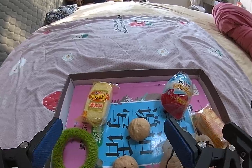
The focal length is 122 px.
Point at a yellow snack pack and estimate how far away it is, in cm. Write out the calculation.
Position in the image: (98, 104)
Edge pixels: (85, 101), (109, 107)
Span in the image = √((109 − 85)² + (107 − 101)²) = 25 px
Real span ≈ 4.2 cm
Distance = focal length × real span ÷ span in the image = 122 × 4.2 ÷ 25 = 20.5 cm
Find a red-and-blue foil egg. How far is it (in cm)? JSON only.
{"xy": [177, 98], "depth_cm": 17.0}
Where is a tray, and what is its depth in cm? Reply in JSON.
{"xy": [136, 73], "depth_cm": 24.6}
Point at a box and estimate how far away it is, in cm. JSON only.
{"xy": [208, 87], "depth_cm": 20.7}
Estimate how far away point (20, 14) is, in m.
0.533
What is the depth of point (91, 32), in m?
0.446
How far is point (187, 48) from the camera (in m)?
0.328
